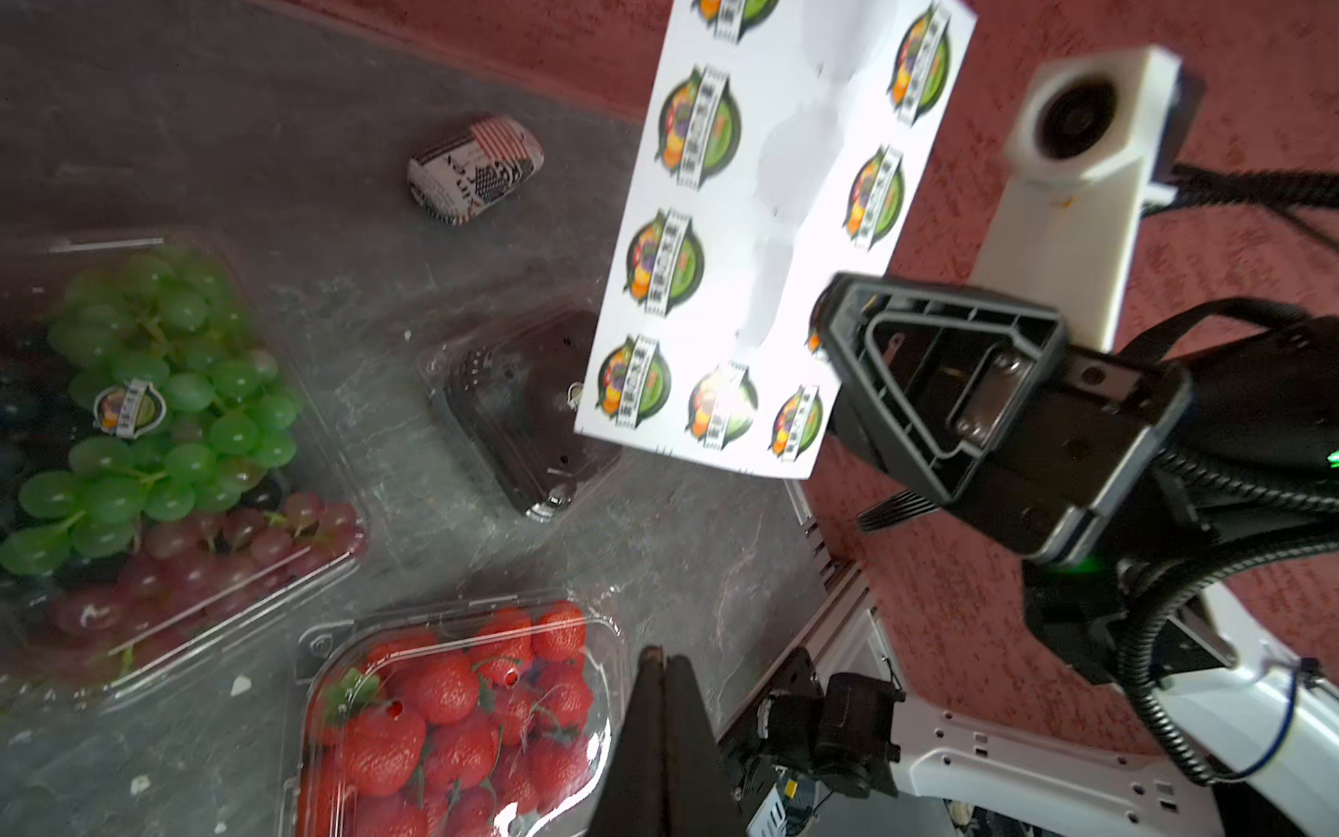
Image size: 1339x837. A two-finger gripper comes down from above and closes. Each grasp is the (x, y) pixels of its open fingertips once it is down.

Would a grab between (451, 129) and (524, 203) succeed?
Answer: Yes

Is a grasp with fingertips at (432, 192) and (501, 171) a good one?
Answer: No

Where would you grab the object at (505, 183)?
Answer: [[448, 134], [499, 216]]

